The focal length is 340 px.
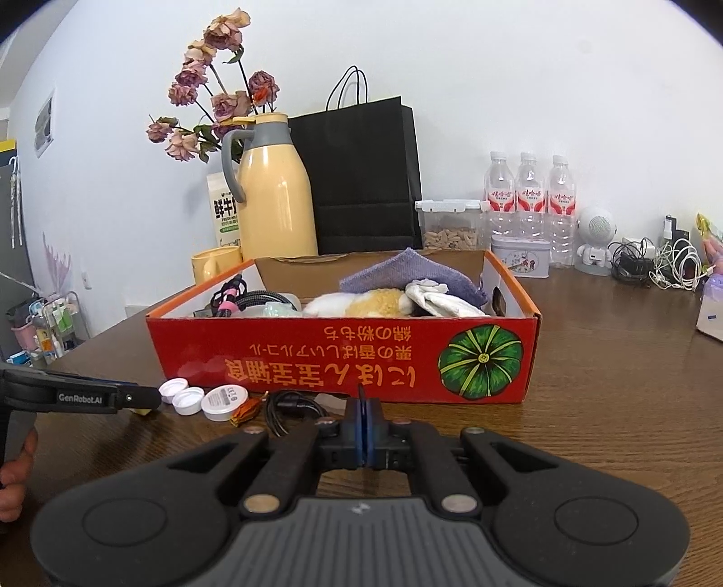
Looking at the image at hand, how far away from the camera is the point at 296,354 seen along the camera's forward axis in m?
0.24

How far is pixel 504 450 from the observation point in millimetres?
77

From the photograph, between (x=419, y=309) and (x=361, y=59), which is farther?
(x=361, y=59)

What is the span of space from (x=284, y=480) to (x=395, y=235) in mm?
581

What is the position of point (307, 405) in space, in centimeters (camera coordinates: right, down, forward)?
(-3.9, 5.6, 23.0)

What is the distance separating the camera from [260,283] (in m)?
0.47

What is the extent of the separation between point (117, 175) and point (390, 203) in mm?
1110

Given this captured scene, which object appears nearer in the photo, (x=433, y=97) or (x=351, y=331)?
(x=351, y=331)

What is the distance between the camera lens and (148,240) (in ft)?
3.26

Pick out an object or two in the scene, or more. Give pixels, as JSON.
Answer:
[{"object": "thin black cable", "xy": [362, 393]}]

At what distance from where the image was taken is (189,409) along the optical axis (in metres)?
0.24

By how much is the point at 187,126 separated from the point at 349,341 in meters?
0.96

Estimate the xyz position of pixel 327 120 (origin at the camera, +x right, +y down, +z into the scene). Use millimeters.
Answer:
(-69, -404, 569)

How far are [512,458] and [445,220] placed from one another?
53.0cm

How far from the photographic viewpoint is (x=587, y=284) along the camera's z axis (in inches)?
19.38

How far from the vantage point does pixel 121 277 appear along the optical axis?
1131 millimetres

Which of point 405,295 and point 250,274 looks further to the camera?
point 250,274

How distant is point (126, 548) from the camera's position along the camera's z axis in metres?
0.04
